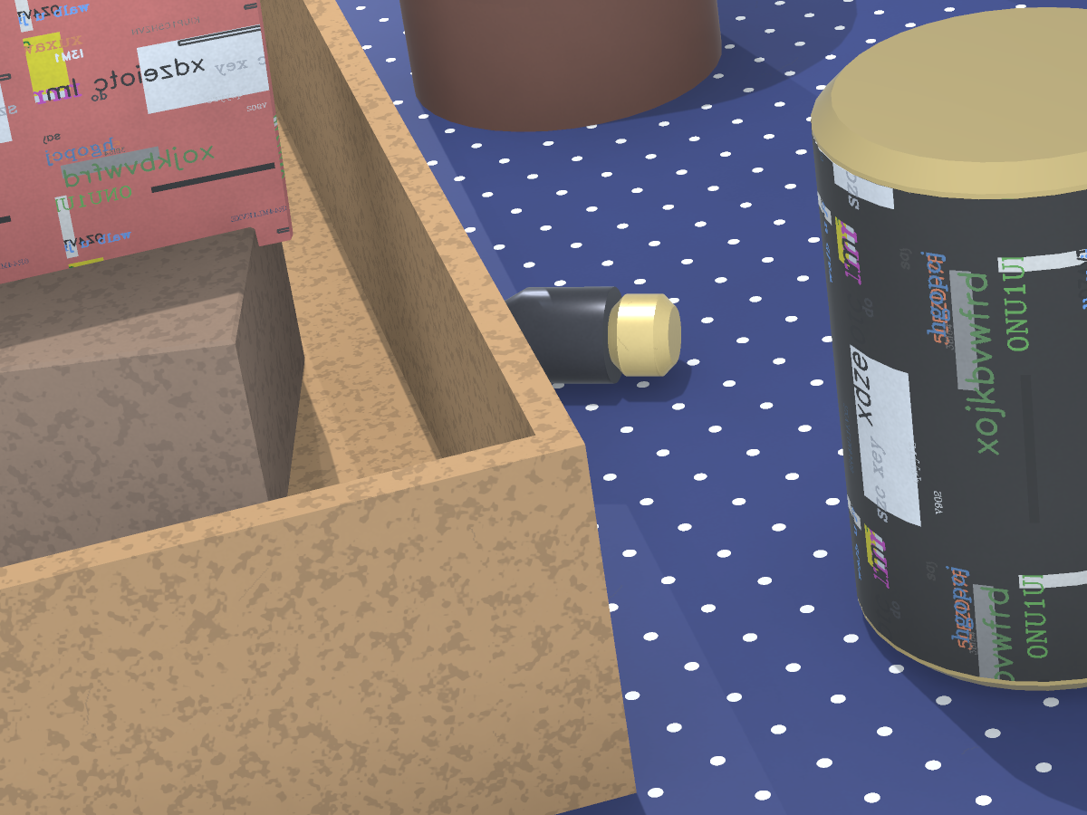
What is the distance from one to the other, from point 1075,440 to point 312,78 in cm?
26.7

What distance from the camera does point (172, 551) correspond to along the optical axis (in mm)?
502

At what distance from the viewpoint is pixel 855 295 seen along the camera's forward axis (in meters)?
0.536

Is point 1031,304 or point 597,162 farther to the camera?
point 597,162

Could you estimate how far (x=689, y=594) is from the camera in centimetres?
60.4

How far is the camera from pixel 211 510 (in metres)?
0.625

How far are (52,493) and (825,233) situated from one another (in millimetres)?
180

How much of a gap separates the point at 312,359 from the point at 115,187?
88 mm

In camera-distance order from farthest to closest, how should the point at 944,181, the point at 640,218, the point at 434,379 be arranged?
the point at 640,218, the point at 434,379, the point at 944,181

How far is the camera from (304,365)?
705 mm

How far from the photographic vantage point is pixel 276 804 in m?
0.531

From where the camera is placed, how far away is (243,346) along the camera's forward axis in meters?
0.616

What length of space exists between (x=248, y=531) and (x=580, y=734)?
0.077 m

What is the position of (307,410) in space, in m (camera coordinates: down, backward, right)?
(0.001, -0.686, -0.054)

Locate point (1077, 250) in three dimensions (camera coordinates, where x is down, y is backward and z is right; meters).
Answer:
(-0.027, -0.510, 0.091)

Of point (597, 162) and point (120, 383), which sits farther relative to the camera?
point (597, 162)

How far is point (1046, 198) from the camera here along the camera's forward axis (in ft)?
1.655
